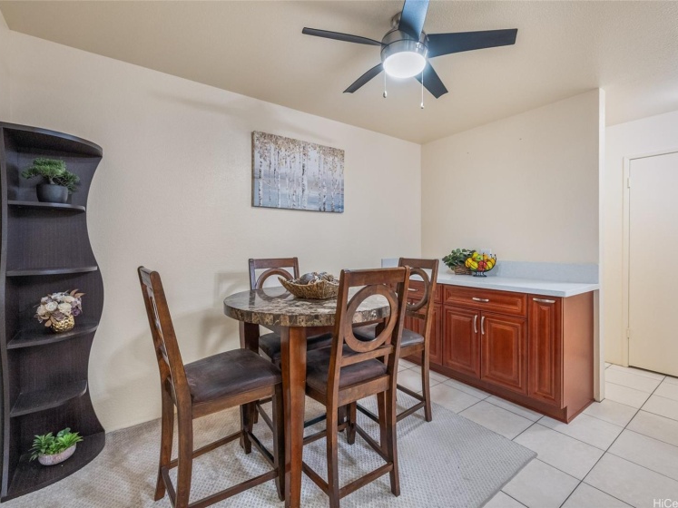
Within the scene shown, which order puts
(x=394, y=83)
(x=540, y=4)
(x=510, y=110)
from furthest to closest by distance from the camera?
1. (x=510, y=110)
2. (x=394, y=83)
3. (x=540, y=4)

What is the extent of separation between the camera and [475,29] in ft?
6.02

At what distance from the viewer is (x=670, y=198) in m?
2.86

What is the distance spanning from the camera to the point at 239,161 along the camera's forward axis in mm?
2664

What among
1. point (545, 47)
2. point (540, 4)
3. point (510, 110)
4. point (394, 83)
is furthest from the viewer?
point (510, 110)

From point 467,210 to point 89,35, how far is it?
3.32 metres

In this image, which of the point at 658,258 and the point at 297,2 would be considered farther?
the point at 658,258

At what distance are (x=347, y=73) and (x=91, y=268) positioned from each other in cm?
206

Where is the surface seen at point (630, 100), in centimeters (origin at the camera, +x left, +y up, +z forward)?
(-244, 128, 265)

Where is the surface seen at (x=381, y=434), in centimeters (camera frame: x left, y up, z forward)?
(-22, -93, 168)

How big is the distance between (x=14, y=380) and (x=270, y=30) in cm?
240

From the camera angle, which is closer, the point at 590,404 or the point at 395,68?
the point at 395,68

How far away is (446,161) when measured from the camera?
3.68m

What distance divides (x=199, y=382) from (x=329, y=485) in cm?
72

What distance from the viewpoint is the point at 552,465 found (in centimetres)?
177

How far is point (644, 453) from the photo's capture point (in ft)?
6.04

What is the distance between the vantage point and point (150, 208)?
231 centimetres

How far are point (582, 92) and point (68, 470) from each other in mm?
4256

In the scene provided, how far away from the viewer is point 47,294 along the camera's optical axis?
6.41ft

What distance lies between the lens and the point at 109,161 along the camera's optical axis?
7.13ft

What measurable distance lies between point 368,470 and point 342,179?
2439 millimetres

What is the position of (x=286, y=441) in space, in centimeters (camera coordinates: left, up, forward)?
(23, -84, 147)
